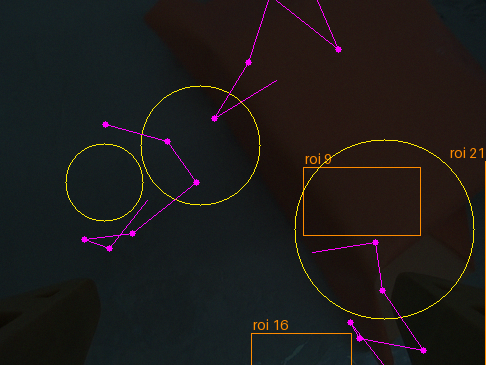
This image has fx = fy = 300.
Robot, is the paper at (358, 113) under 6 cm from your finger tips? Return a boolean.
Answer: False
